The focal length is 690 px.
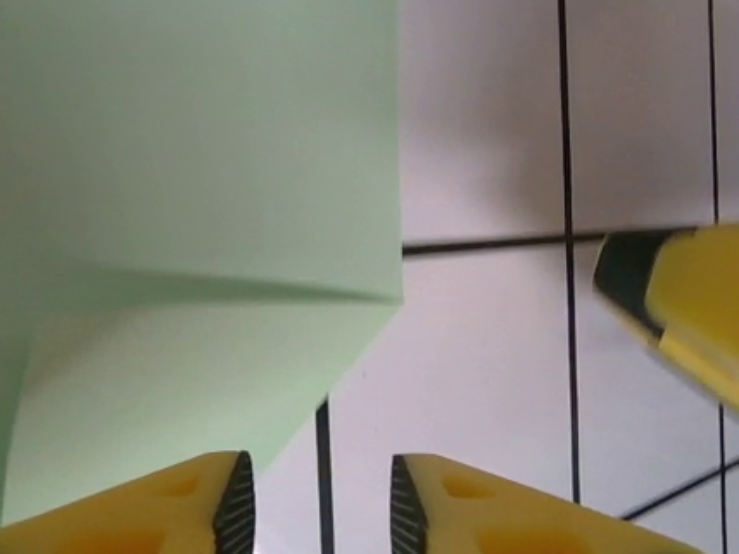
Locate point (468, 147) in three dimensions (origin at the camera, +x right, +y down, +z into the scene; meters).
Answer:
(0.028, -0.037, 0.195)

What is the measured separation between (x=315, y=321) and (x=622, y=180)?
0.138m

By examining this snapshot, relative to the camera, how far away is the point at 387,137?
176 millimetres

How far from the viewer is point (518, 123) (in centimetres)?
20.8

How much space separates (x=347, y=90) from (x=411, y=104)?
0.021 meters

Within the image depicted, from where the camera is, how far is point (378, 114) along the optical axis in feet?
0.569

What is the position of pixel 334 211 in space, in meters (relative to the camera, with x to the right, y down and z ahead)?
(-0.009, -0.016, 0.166)

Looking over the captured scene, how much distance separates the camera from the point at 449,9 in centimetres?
18.8

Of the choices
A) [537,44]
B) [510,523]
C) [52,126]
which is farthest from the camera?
[537,44]

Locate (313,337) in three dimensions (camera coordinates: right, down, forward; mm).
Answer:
(-14, 14, 164)

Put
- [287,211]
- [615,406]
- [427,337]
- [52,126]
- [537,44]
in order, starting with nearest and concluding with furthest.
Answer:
1. [52,126]
2. [287,211]
3. [427,337]
4. [537,44]
5. [615,406]

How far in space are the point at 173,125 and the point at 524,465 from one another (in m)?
0.147

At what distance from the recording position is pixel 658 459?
0.266 meters

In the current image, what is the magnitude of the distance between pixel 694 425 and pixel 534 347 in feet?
0.354

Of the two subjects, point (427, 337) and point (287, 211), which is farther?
point (427, 337)

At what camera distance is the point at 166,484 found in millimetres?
80

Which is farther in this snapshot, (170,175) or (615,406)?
(615,406)

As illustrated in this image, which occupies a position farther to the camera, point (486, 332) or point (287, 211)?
point (486, 332)

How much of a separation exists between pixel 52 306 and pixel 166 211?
1.16 inches

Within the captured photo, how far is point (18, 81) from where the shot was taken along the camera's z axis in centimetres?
11.9

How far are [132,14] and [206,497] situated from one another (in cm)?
9.9

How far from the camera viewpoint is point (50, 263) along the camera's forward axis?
0.124 m

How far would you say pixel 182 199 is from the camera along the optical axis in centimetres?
14.1
